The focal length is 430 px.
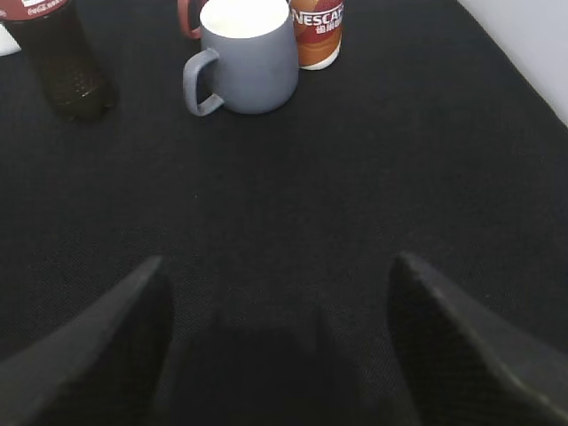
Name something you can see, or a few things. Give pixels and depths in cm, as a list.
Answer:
- grey mug [244,58]: 29.2 cm

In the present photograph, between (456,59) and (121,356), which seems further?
(456,59)

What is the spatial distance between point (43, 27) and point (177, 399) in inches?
9.20

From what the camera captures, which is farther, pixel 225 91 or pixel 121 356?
pixel 225 91

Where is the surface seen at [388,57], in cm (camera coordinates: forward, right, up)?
(35.9, 8.4, 11.5)

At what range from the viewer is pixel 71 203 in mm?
289

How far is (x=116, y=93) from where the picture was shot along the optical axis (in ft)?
1.155

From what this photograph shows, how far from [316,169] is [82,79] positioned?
0.588ft

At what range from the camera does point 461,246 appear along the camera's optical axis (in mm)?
253

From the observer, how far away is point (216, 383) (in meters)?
0.218

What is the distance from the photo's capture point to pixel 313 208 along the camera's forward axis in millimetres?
275

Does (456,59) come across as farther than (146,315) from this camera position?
Yes

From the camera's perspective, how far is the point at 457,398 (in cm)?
7.9

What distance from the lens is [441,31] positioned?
0.375m

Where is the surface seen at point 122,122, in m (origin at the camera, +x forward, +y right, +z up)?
(0.332, -0.124, 0.057)

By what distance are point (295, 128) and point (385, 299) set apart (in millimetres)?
141

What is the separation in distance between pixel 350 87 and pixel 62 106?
0.703ft

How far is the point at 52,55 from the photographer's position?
0.290 metres
